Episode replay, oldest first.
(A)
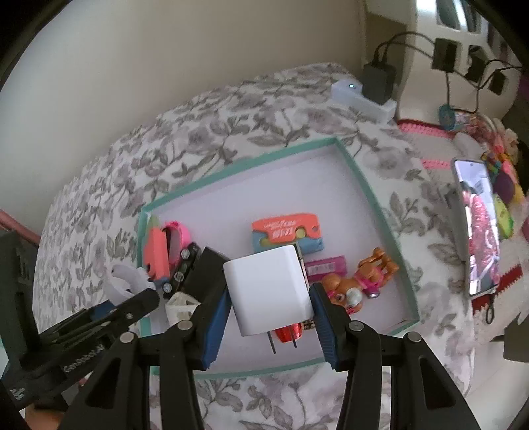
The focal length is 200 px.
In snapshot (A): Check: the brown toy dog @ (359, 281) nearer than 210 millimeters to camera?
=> yes
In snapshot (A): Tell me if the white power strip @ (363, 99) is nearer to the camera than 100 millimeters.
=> no
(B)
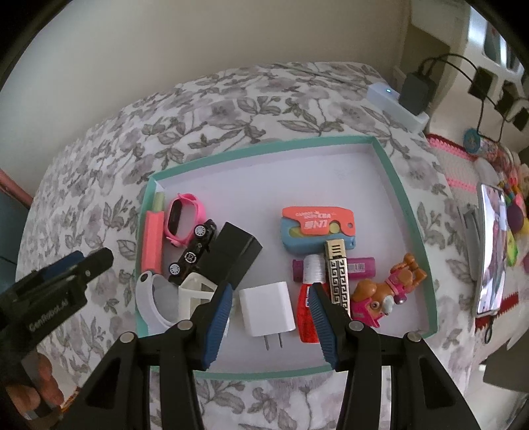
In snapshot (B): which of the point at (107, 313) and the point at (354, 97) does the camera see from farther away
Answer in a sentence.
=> The point at (354, 97) is further.
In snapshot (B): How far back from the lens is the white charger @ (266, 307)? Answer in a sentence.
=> The camera is 157 millimeters from the white charger @ (266, 307).
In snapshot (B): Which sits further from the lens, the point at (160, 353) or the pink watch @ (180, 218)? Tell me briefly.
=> The pink watch @ (180, 218), I'd say.
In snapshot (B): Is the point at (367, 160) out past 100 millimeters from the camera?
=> yes
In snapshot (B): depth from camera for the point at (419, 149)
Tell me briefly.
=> Looks like 228 millimeters.
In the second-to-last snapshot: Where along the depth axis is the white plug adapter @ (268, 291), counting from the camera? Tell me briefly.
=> Depth: 101 millimeters.
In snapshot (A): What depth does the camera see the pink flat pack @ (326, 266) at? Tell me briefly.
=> 190 millimeters, roughly.
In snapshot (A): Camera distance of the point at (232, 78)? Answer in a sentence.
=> It's roughly 407 millimeters from the lens.
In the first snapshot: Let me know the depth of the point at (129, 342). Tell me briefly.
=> About 57 millimeters.
